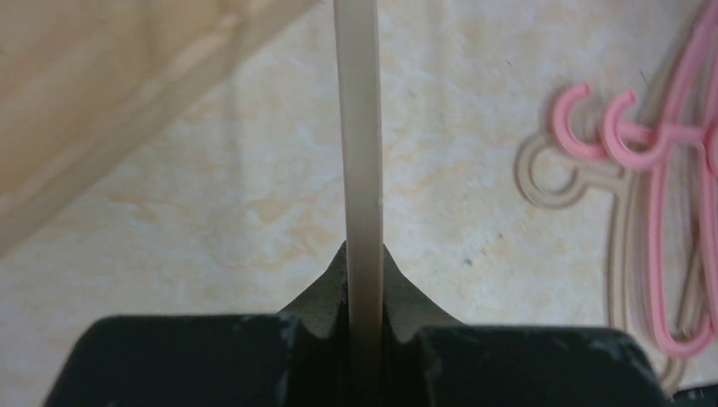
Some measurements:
depth reading for the surface at <158, 250>: 0.336 metres
the surface at <229, 238> distance from lens: 0.343 metres
the surface at <230, 240> ↔ the surface at <235, 220> distance: 0.020 metres
the surface at <22, 96> z-depth: 0.319 metres
the surface at <230, 240> observed depth: 0.343 metres
sensor-to-surface at <35, 51> distance: 0.320 metres
